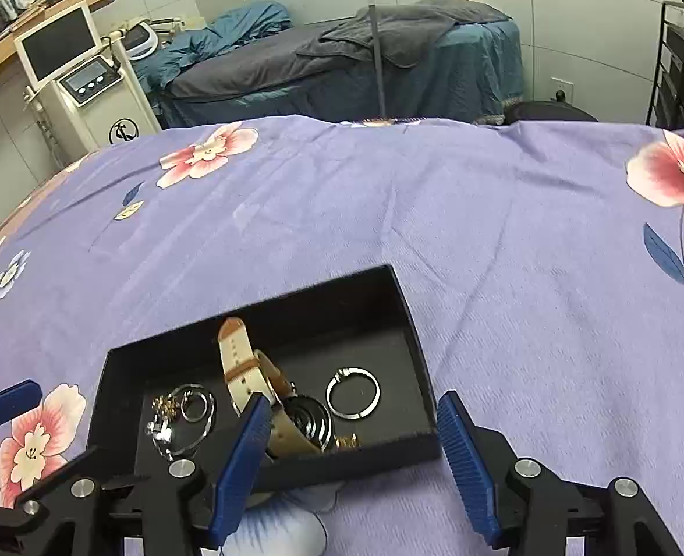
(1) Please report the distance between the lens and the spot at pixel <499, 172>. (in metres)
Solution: 0.281 meters
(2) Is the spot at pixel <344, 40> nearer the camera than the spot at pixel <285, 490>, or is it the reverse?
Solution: the spot at pixel <285, 490>
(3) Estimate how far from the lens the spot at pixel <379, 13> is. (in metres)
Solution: 0.717 meters
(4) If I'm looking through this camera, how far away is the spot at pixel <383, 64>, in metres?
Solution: 0.719 meters
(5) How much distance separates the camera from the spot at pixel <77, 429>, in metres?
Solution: 0.205 meters
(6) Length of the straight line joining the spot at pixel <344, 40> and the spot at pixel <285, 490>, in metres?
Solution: 0.880 meters
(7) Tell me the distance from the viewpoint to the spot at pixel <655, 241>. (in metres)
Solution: 0.180 meters
